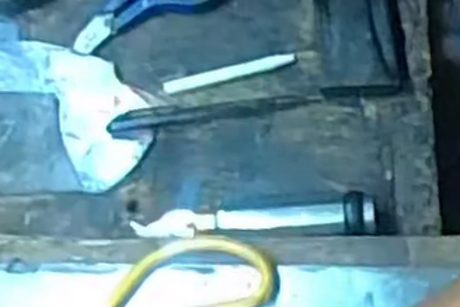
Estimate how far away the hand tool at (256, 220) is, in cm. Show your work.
Opposite edges: (133, 223), (381, 217)
True size across the view ~ 14.3 cm
Size in pixels = sqrt((381 - 133)**2 + (223 - 217)**2) = 248 px
Focal length ~ 870 px
Depth = focal length * true size / size in pixels = 870 * 14.3 / 248 = 50.2 cm
